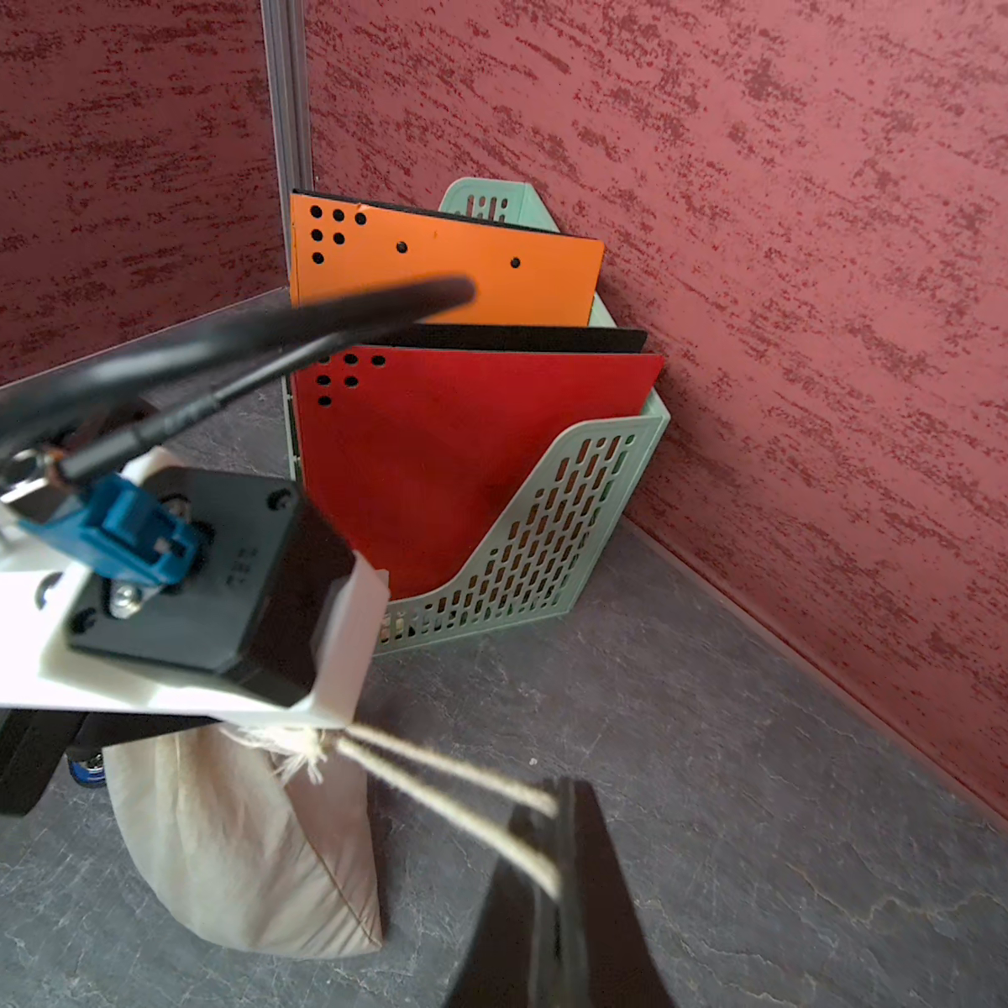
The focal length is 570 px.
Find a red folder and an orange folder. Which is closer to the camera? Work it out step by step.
Red folder: pixel (428, 432), depth ≈ 37.1 cm
Orange folder: pixel (361, 246), depth ≈ 41.5 cm
Depths: 37.1 < 41.5
Closer: red folder
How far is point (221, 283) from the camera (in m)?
0.80
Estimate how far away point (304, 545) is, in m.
0.10
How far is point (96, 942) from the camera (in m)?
0.37
